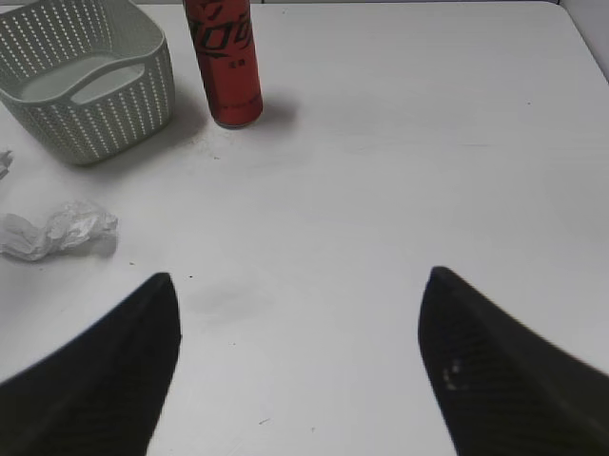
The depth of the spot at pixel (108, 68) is 389 millimeters.
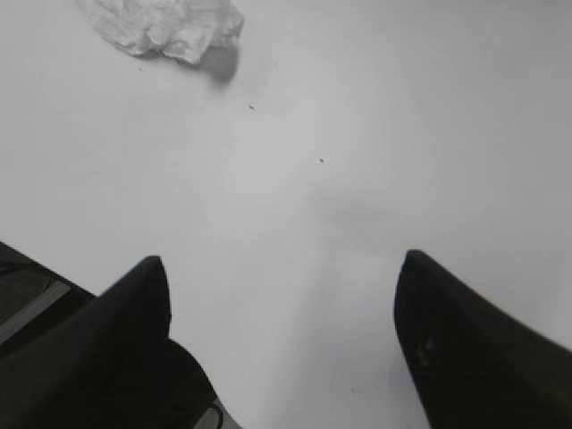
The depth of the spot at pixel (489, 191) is 234 millimeters.
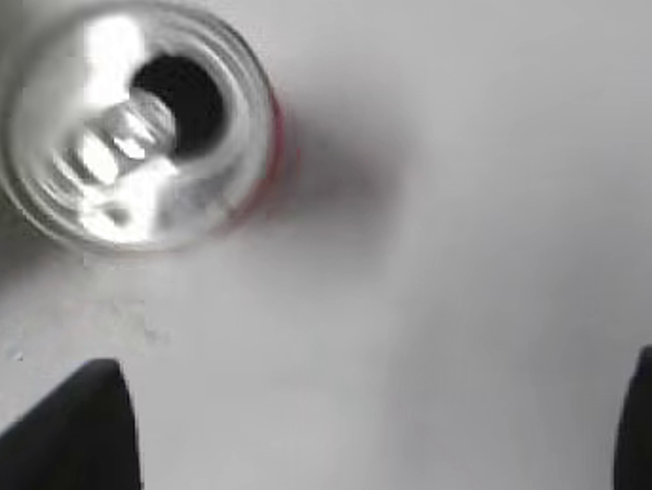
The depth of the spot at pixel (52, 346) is 324 millimeters.
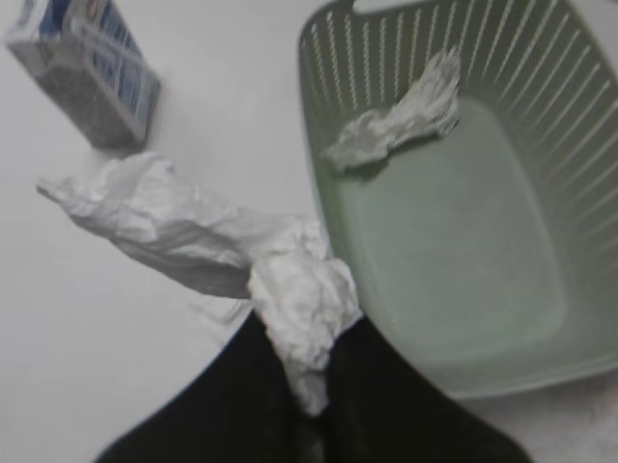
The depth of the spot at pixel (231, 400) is 69 millimeters.
